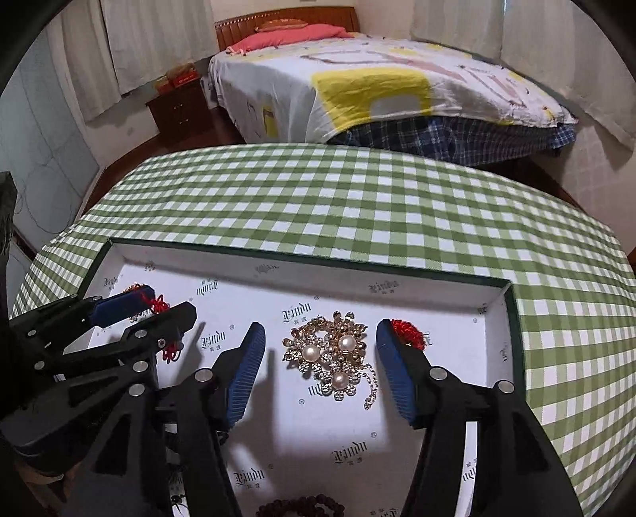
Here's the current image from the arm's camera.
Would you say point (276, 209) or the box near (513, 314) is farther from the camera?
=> Point (276, 209).
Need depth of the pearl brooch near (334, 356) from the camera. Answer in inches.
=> 5.2 in.
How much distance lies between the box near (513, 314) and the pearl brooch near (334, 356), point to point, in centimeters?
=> 10.7 cm.
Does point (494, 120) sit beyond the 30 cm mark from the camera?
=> Yes.
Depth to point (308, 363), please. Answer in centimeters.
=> 13.2 cm.
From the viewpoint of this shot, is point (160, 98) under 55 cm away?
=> No.
